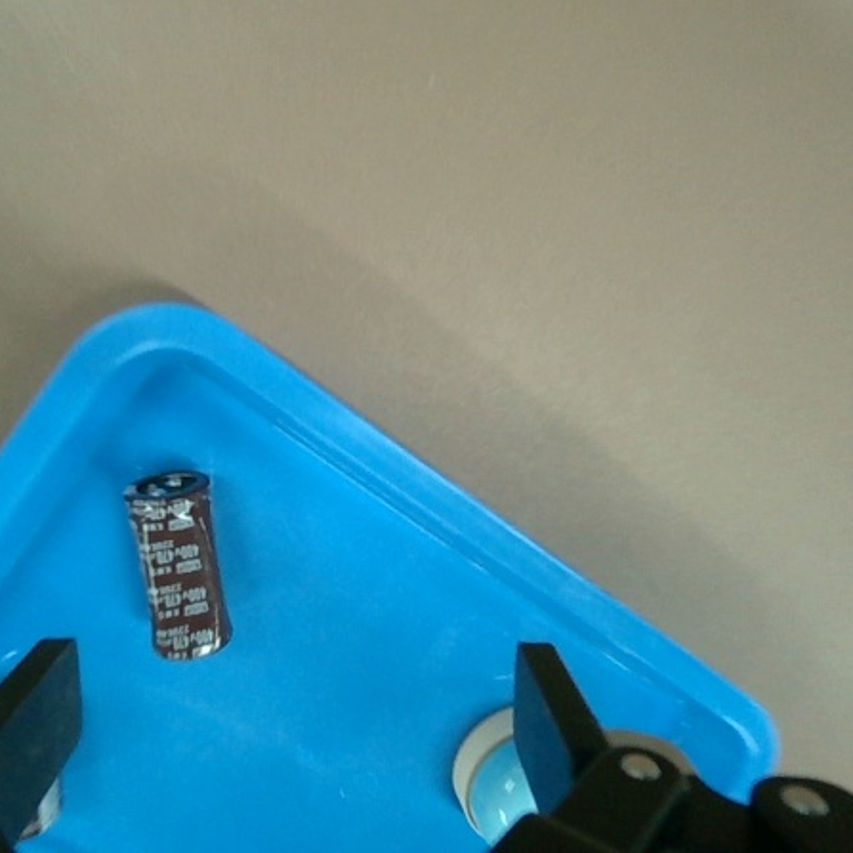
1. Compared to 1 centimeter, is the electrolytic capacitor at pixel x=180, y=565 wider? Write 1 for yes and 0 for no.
1
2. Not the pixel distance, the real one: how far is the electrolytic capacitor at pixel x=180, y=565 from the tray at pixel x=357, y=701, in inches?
Approx. 4 inches
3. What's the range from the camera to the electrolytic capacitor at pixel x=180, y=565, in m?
Approx. 0.25 meters
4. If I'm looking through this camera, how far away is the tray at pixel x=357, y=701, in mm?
Approx. 302 millimeters
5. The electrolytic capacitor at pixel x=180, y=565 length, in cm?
Approx. 7 centimeters
